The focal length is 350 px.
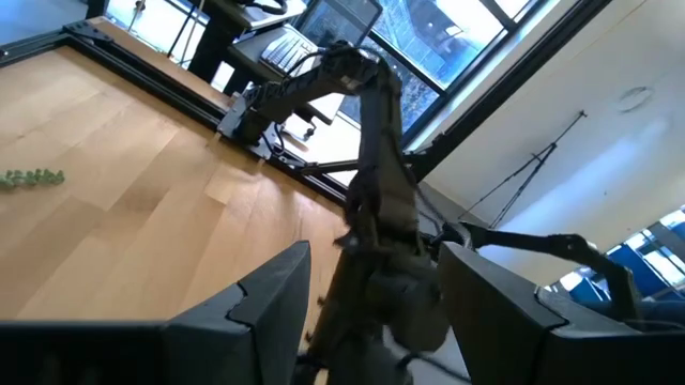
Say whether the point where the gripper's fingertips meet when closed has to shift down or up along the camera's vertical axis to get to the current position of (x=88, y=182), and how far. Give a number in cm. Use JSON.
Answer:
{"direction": "up", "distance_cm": 3.8}

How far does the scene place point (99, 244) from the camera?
0.43 meters

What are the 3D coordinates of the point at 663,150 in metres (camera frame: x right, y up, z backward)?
(2.773, 0.399, -2.999)

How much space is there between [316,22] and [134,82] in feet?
7.84

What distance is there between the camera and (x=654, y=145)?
301.5cm

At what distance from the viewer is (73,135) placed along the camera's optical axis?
517 mm

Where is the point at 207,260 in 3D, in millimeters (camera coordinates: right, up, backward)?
(-210, -97, -521)

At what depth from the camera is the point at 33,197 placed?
1.385 feet

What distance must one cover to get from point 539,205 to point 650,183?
0.91 m

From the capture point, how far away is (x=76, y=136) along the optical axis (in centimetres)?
51.9

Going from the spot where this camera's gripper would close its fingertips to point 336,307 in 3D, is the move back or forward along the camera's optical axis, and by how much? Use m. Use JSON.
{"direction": "forward", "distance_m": 0.248}

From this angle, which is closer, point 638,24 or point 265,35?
point 265,35

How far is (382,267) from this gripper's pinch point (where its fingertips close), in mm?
236

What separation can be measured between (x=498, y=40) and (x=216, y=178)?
3347 millimetres

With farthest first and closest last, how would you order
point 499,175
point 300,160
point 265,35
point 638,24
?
point 499,175 → point 638,24 → point 265,35 → point 300,160

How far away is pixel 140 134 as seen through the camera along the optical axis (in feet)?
2.00

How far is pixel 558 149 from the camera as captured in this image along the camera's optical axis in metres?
3.34

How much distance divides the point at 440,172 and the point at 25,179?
3536mm

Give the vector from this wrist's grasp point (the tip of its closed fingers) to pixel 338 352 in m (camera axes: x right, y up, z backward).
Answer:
(-0.017, -0.138, -0.237)

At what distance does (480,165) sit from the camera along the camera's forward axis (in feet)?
11.71

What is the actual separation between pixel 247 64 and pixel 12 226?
2.313 feet

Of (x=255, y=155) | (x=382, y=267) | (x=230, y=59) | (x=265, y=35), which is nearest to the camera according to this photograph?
(x=382, y=267)

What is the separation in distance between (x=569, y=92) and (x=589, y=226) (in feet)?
4.45

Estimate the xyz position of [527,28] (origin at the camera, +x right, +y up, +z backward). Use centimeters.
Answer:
(156.9, 145.3, -297.3)

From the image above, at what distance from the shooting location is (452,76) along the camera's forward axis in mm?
3427

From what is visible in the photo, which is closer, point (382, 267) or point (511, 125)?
point (382, 267)

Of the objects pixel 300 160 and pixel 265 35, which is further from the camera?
pixel 265 35
